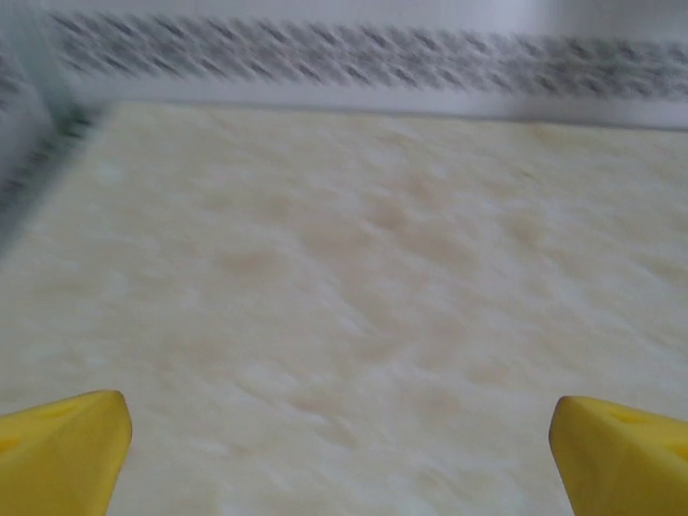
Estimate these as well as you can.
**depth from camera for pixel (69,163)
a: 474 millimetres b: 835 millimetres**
a

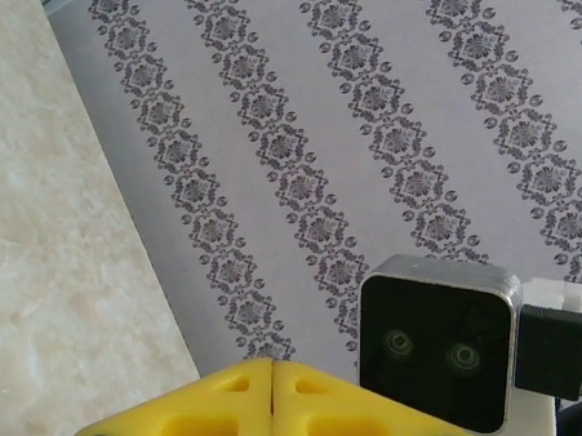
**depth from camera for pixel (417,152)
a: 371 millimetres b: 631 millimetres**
b

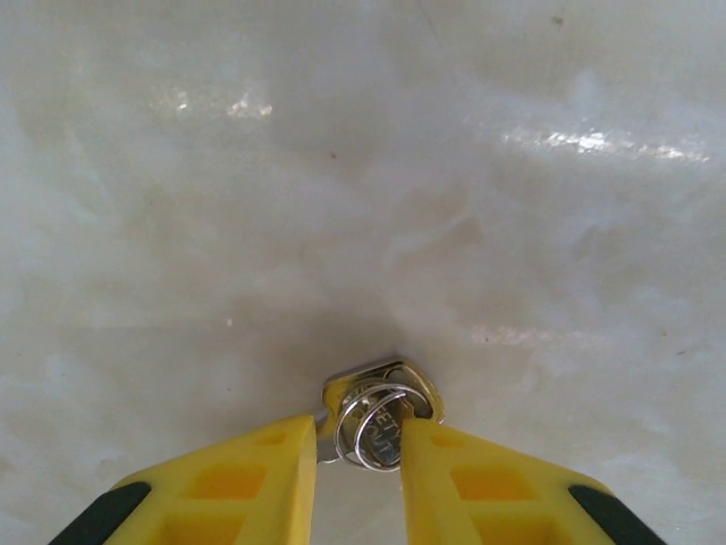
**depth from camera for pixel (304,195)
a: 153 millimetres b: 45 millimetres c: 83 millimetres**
c

